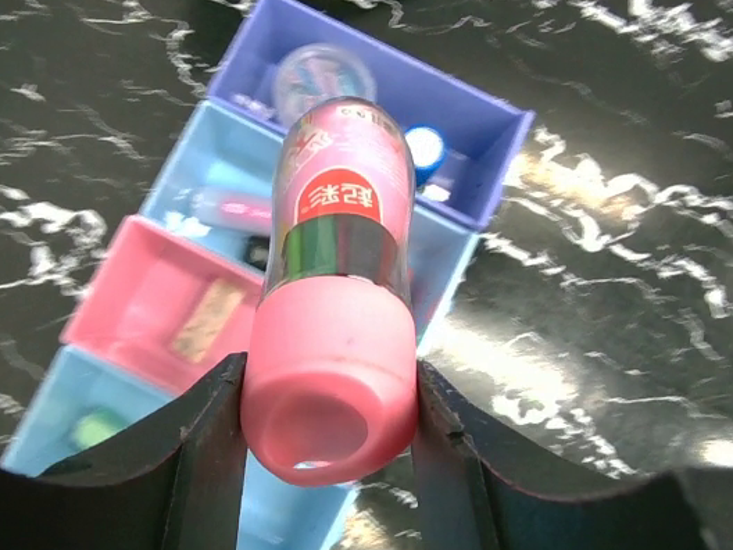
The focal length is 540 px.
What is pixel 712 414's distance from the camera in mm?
385

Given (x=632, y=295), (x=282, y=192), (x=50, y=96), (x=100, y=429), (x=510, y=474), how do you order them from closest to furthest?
1. (x=510, y=474)
2. (x=282, y=192)
3. (x=100, y=429)
4. (x=50, y=96)
5. (x=632, y=295)

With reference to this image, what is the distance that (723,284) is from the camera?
1.308 ft

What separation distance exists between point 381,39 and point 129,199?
0.206m

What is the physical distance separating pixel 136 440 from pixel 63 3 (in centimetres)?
38.8

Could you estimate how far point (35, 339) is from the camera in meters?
0.333

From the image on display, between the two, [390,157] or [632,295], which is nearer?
[390,157]

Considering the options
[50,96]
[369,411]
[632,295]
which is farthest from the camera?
[632,295]

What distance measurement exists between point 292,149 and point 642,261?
306 mm

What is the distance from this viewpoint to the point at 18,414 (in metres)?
0.326

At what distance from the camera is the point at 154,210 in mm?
292

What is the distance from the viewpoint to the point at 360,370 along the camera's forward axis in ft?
0.374

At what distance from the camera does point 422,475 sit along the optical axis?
9.7 cm

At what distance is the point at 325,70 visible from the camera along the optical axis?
0.330 m

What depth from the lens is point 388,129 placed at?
18.6 cm

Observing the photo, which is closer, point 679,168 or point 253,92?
point 253,92

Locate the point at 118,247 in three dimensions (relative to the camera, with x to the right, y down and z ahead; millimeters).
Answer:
(-128, -14, 275)

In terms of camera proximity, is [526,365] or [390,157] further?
[526,365]

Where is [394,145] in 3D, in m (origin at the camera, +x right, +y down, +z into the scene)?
(0.009, -0.043, 0.183)

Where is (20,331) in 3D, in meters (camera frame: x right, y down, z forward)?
(-0.222, 0.036, 0.332)

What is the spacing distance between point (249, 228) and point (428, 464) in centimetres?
27.3

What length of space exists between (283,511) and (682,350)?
0.297 meters

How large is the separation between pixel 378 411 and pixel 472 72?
336mm
